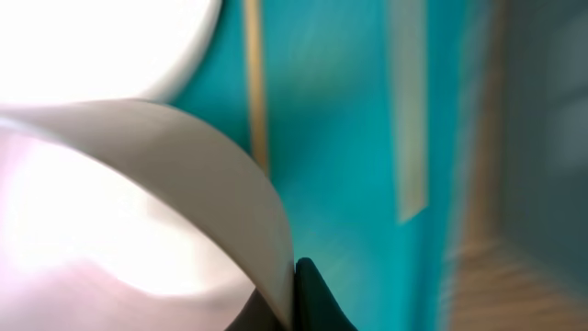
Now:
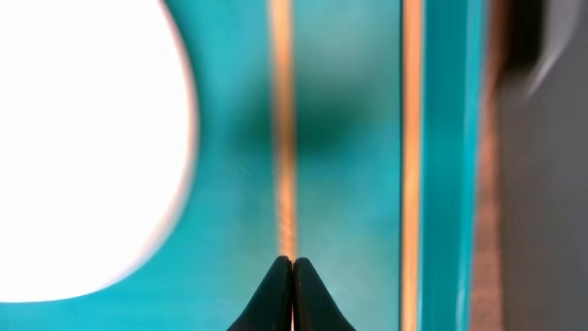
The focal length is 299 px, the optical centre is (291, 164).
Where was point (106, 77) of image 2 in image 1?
out of view
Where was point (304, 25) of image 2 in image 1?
out of view
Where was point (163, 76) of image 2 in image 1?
out of view
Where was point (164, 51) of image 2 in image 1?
out of view
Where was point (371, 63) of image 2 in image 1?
out of view
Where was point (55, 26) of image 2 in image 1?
out of view
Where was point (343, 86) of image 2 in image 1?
out of view
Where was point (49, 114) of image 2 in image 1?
out of view
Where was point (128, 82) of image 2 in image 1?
out of view
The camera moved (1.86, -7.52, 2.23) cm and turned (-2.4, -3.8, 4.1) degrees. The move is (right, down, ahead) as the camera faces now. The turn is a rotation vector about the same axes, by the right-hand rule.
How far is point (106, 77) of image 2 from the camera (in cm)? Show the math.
Same point in image 1: out of view, so can't triangulate
Depth ≈ 11.5 cm
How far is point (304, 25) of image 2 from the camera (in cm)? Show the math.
Same point in image 1: out of view, so can't triangulate
Depth ≈ 11.2 cm
